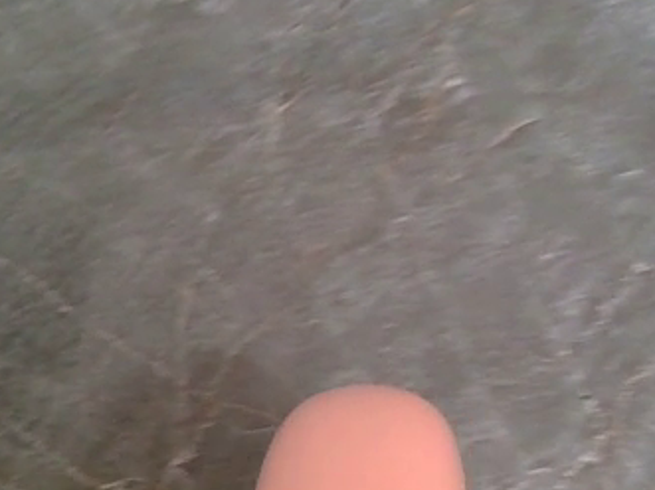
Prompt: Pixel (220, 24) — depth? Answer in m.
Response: 0.109

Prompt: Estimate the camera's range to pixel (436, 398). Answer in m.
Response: 0.120

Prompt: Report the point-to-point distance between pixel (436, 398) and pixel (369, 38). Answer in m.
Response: 0.055

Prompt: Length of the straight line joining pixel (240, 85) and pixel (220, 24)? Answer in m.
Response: 0.008

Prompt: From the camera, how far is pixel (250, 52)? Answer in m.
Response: 0.111

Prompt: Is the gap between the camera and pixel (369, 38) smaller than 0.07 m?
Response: no

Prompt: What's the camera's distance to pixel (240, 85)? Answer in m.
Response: 0.110

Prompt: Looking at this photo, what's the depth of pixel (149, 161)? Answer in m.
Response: 0.104

